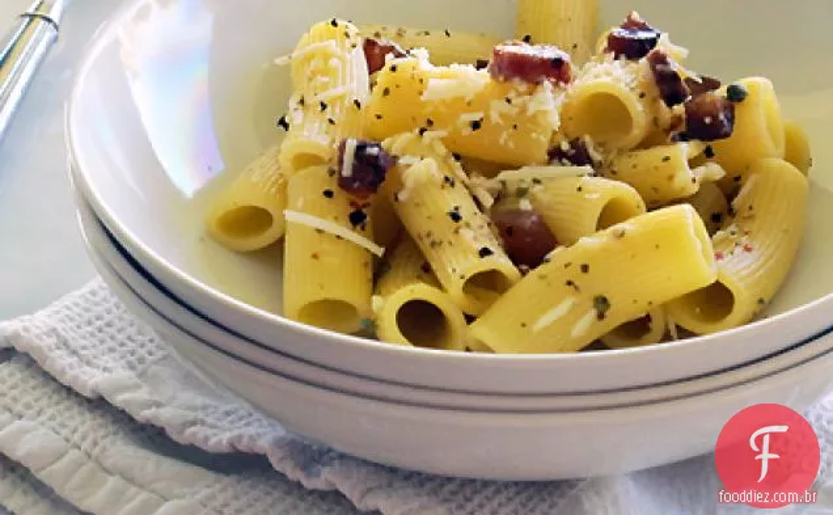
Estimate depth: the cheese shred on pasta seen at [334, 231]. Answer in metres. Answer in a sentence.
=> In camera coordinates, the cheese shred on pasta seen at [334, 231] has a depth of 0.345 m.
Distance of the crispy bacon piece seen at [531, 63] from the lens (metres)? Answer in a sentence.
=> From the viewpoint of this photo, the crispy bacon piece seen at [531, 63] is 0.349 m away.
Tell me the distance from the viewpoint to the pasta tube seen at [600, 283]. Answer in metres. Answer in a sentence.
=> Seen from the camera, the pasta tube seen at [600, 283] lies at a depth of 0.328 m.
